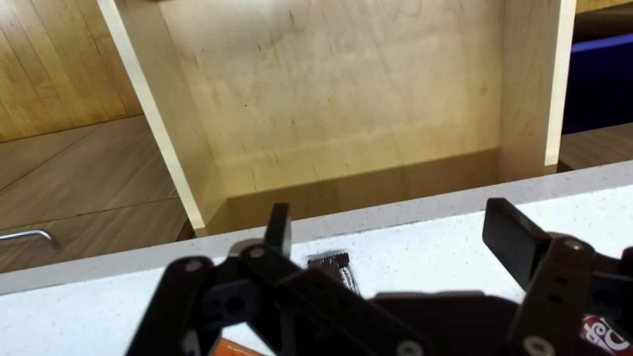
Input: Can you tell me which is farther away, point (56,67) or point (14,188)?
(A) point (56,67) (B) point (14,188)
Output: A
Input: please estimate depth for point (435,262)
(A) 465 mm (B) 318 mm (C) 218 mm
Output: B
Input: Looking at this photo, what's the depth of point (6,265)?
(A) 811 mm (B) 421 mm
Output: B
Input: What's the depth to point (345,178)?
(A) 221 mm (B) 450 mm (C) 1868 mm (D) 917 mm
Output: B
